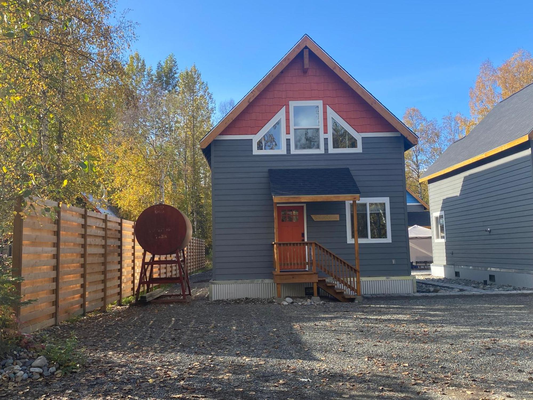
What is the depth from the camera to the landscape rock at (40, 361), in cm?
515.2
